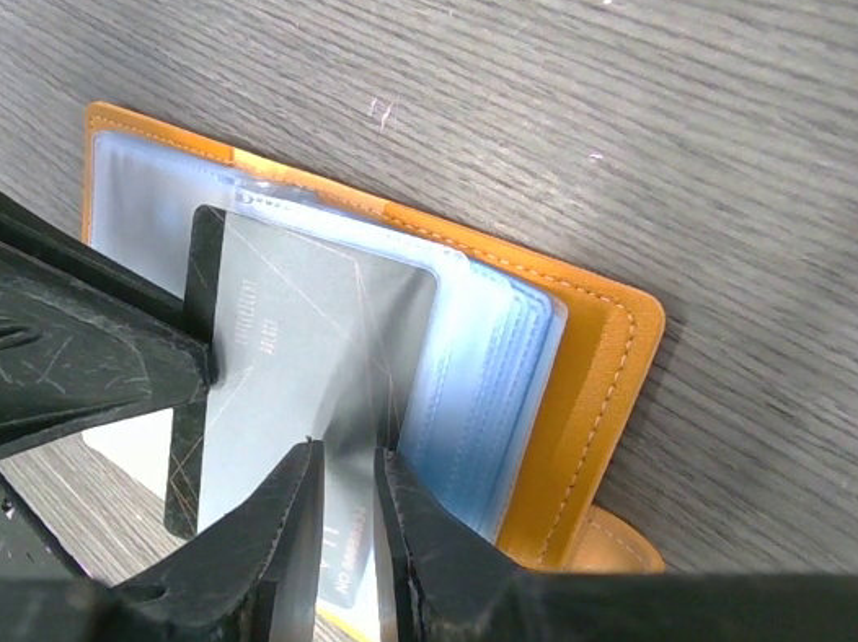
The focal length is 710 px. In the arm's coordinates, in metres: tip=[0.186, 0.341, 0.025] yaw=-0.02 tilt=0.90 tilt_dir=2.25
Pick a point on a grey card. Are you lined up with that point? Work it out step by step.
Grey card: at (310, 308)
Where the gripper would land, going straight down: (352, 459)
Gap right in the picture: about -0.010 m
Gap up in the picture: about 0.032 m
Picture right, in the arm's axes = (cos(yaw), sin(yaw)) = (cos(-0.02), sin(-0.02)) = (1.000, -0.020)
Picture up, in the arm's axes = (-sin(yaw), cos(yaw)) = (0.020, 1.000)
Move = gap right * picture right + gap up * picture up = -0.010 * (1.000, -0.020) + 0.032 * (0.020, 1.000) = (-0.009, 0.032) m
Goal = tip + move = (0.186, 0.341) + (-0.009, 0.032) = (0.177, 0.373) m
Length of the move = sqrt((-0.009)^2 + 0.032^2) = 0.033 m
Lined up (within 0.02 m)? 0.033 >= 0.02, so no
